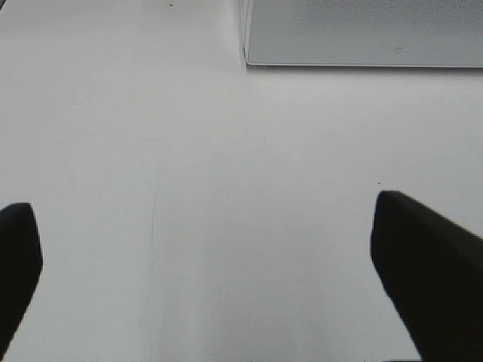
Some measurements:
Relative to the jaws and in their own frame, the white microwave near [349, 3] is 160 millimetres to the right, 36 millimetres up and 384 millimetres forward.
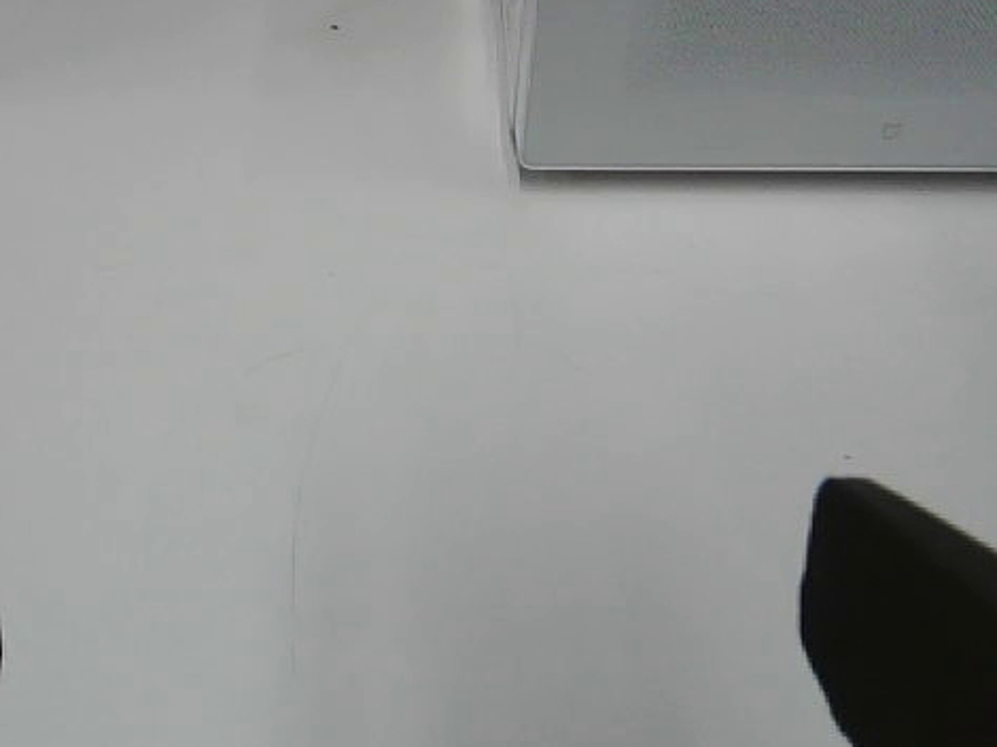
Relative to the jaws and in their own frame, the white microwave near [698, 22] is 135 millimetres to the right, 38 millimetres up and 375 millimetres forward.
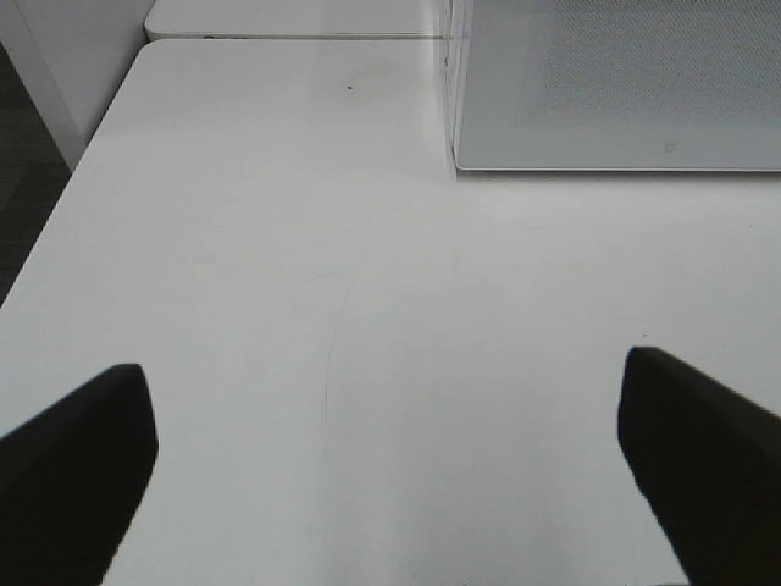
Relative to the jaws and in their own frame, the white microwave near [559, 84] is 137 millimetres to the right, 38 millimetres up and 381 millimetres forward.
